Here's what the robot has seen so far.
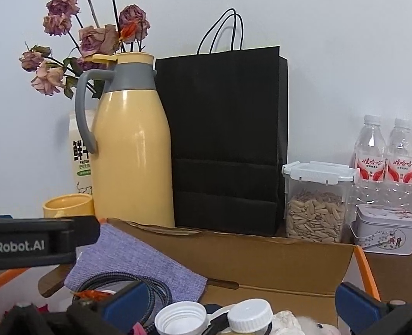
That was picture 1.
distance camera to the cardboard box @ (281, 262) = 30.5 cm
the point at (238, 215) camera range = 50.7 cm
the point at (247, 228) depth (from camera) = 50.3 cm
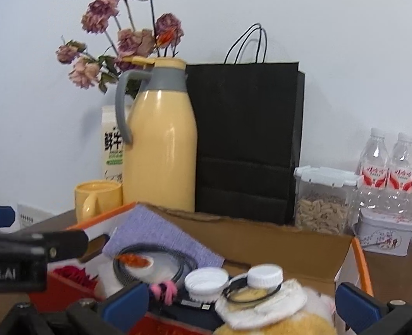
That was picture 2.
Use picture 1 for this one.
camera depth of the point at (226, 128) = 50.4 cm
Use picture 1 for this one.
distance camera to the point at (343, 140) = 52.6 cm
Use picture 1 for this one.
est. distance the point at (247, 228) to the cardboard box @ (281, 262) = 19.8 cm
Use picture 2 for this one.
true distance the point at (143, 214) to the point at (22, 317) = 31.2 cm
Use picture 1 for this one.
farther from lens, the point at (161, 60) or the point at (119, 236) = the point at (161, 60)
